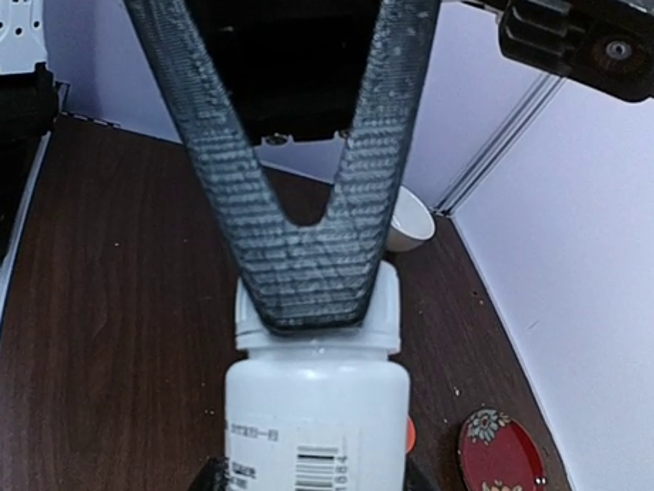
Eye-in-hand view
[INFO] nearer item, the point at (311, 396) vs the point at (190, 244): The point at (311, 396).
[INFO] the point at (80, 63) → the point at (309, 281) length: 0.643 m.
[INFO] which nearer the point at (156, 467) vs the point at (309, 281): The point at (309, 281).
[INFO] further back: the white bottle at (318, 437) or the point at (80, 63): The point at (80, 63).
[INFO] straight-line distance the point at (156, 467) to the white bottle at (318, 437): 0.352 m.
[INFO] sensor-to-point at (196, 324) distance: 0.466 m.
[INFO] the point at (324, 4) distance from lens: 0.082 m.
